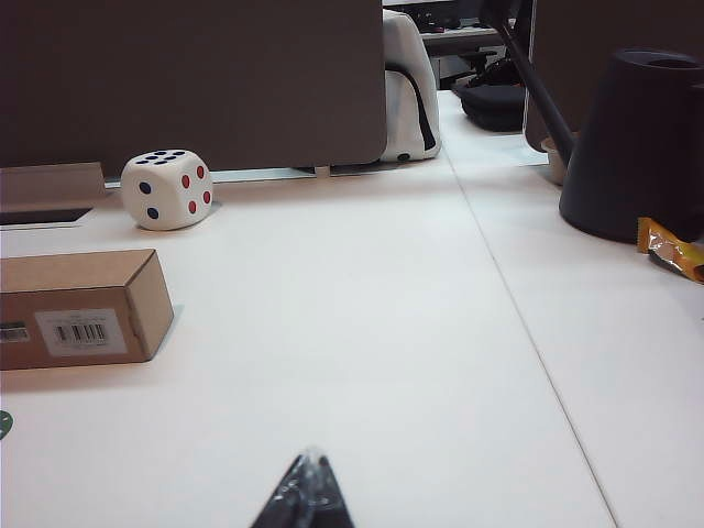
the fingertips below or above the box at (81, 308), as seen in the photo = below
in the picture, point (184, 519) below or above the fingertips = below
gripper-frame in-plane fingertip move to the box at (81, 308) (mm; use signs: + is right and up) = [-196, -137]
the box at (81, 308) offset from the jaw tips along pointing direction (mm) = 226
